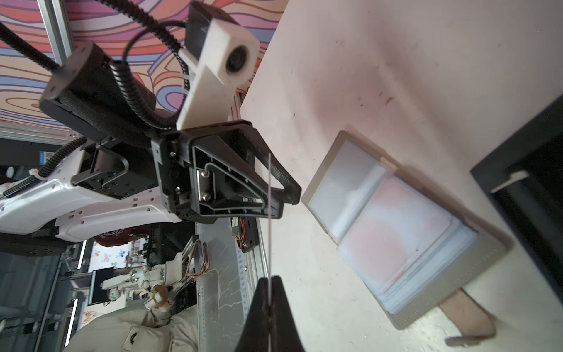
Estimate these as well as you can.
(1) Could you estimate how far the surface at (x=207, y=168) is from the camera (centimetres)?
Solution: 15.6 cm.
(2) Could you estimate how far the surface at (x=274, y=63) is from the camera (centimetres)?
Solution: 40.0 cm.
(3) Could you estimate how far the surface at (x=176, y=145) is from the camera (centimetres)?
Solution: 15.6 cm.
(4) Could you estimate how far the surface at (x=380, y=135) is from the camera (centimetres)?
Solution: 20.0 cm.
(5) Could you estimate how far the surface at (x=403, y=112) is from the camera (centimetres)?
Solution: 18.2 cm.
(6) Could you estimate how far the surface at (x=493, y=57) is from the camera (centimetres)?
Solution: 13.5 cm.
